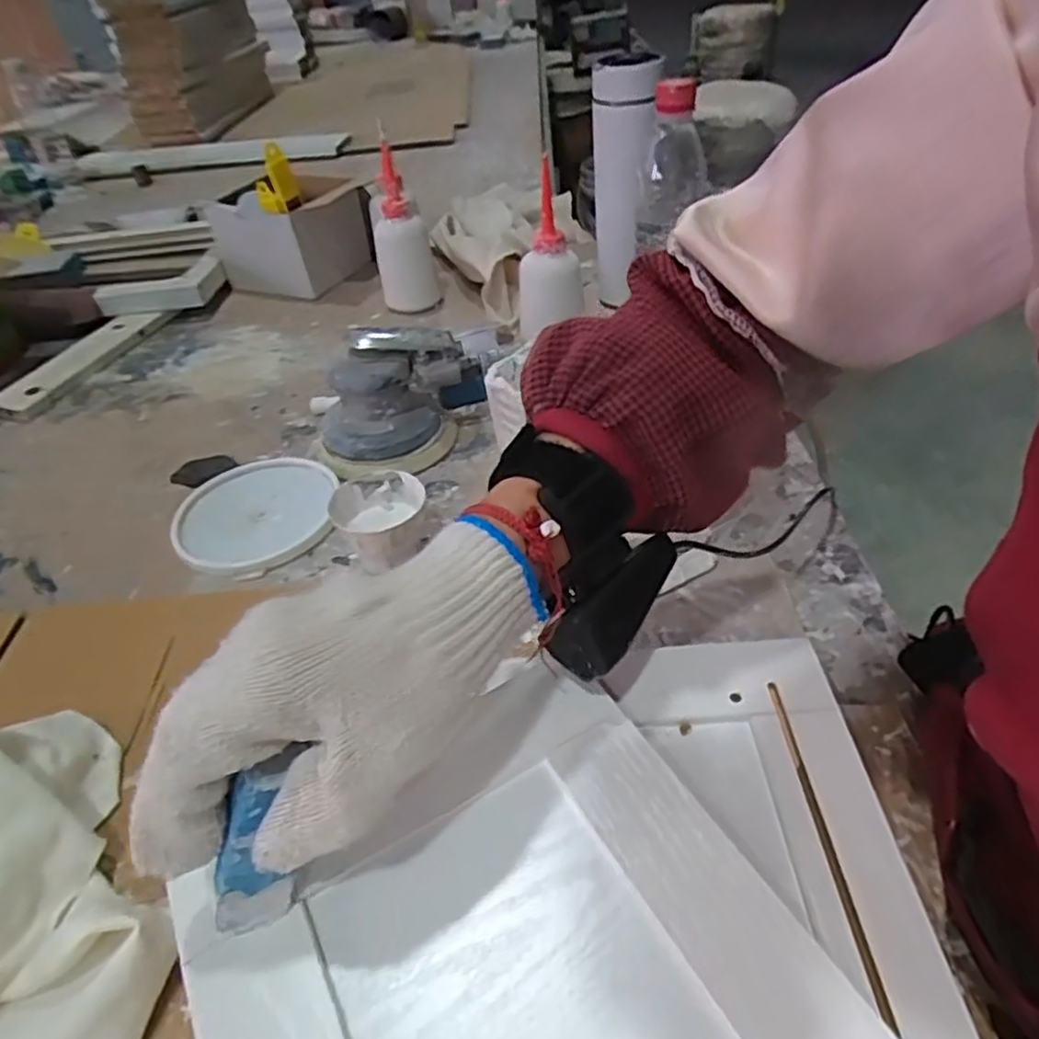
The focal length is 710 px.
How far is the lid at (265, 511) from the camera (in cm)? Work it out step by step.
Edge pixels: (176, 555), (338, 480)
Real size parallel to the image plane ~ 13.4 cm
Apparent size = sqrt((338 - 176)**2 + (555 - 480)**2) = 179 px
Distance from the camera = focal length * real size / apparent size = 710 * 13.4 / 179 = 53.2 cm
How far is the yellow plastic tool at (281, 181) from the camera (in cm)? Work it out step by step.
Edge pixels: (265, 143), (290, 211)
Real size parallel to the image plane ~ 7.8 cm
Apparent size = sqrt((290 - 265)**2 + (211 - 143)**2) = 72 px
Distance from the camera = focal length * real size / apparent size = 710 * 7.8 / 72 = 76.9 cm
